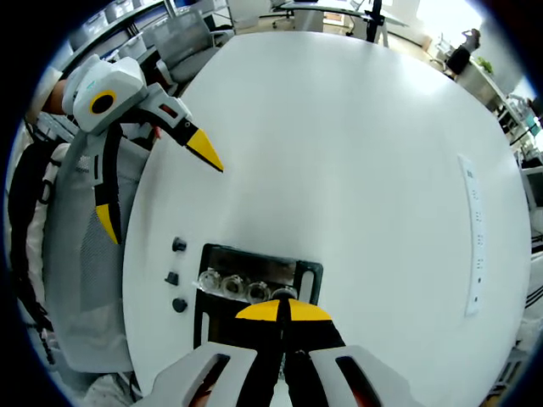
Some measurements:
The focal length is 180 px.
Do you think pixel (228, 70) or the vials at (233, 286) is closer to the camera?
the vials at (233, 286)

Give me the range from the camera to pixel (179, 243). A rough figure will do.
8 inches

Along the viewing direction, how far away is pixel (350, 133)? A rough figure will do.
9 inches

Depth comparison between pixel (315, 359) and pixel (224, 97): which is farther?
pixel (224, 97)

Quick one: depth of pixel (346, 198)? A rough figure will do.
8 inches

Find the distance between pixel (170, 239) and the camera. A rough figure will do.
8 inches

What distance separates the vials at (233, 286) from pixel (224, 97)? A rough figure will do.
12 inches

